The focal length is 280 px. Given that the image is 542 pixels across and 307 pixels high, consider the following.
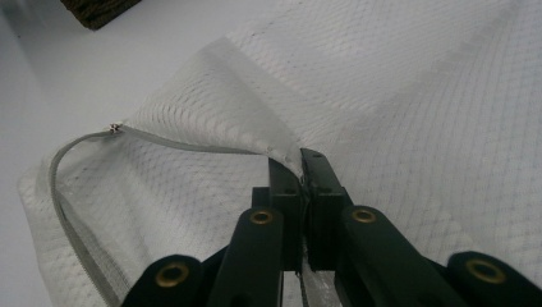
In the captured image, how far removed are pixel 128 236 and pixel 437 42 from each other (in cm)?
24.2

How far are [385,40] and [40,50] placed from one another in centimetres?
31.9

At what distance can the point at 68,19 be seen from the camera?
0.287m

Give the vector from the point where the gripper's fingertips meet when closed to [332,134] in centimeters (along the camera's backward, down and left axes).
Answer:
(-6.3, -1.8, -3.1)

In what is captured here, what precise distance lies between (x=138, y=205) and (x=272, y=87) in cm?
12.0

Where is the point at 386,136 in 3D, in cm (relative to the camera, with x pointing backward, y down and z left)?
(-17.0, -1.0, -7.1)

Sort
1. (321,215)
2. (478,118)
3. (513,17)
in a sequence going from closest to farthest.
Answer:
(321,215), (478,118), (513,17)

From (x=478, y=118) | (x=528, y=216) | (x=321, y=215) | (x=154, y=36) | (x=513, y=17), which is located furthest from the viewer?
(x=154, y=36)

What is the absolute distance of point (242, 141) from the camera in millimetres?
143

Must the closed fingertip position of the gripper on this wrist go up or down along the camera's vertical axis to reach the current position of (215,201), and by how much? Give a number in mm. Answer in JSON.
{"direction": "down", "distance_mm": 22}

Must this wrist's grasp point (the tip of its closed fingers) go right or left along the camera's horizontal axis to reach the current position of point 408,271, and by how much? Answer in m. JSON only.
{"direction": "right", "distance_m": 0.017}

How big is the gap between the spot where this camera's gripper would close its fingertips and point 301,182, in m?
0.022

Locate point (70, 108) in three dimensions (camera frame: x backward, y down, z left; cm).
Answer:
(-23.1, -3.8, 16.7)

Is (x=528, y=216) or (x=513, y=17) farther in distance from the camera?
(x=513, y=17)

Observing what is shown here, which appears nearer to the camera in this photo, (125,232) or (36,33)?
(125,232)

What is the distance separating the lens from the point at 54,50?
0.268 meters

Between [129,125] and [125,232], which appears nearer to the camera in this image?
[125,232]

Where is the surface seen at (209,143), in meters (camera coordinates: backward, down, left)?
(-0.166, -0.006, 0.037)

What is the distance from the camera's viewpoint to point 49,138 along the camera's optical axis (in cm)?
22.0

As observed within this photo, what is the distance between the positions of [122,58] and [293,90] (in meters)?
0.162

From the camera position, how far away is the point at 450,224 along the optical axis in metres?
0.143

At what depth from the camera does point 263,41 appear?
0.224 meters

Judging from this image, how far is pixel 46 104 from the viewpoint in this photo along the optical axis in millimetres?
238

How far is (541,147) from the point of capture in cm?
15.2

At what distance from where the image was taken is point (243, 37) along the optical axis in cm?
23.0

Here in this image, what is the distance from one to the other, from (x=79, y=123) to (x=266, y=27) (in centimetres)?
17.0

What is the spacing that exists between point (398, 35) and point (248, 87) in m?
0.117
